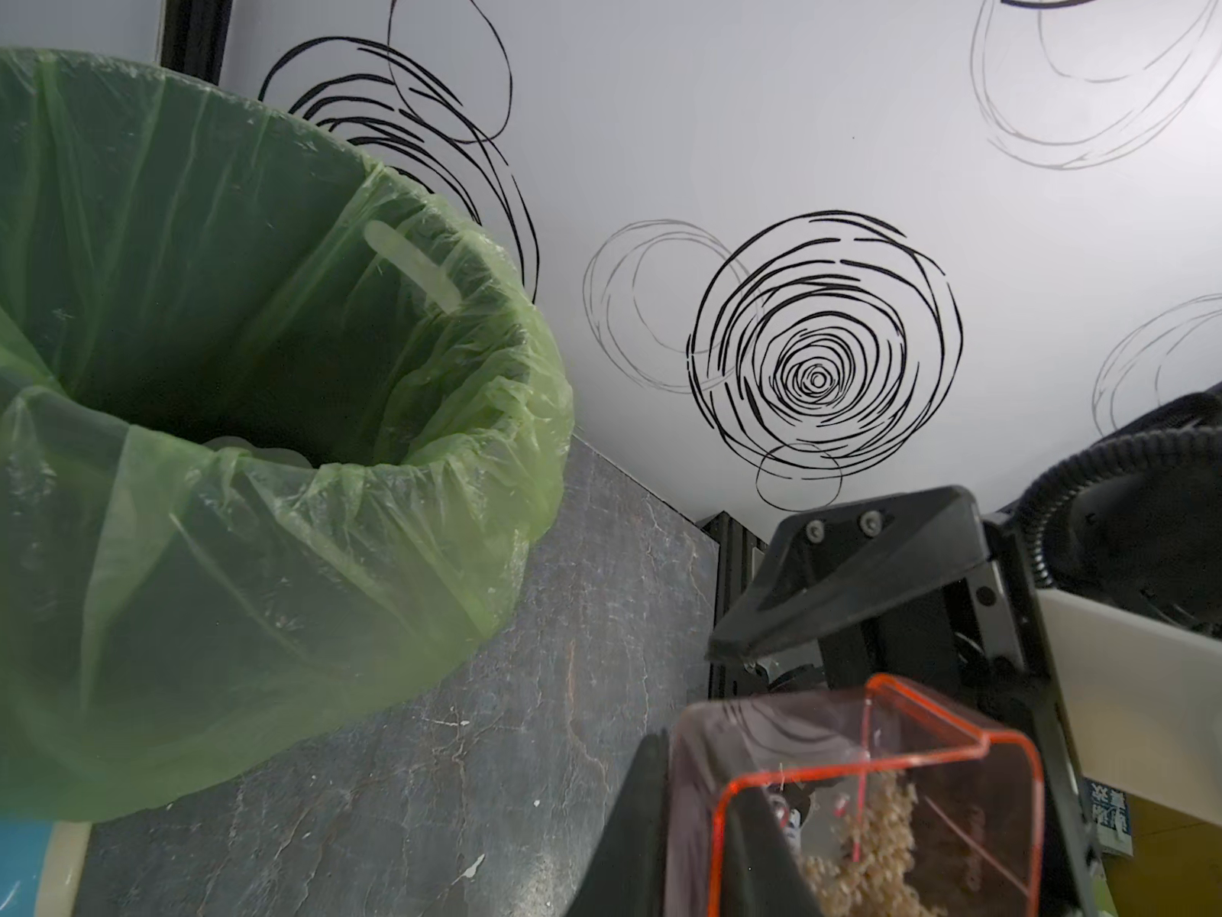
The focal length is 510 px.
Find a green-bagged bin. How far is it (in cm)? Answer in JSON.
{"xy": [211, 278], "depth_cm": 26.5}
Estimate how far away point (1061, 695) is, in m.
0.151
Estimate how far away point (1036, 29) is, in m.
0.428
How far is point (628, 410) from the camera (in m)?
0.677
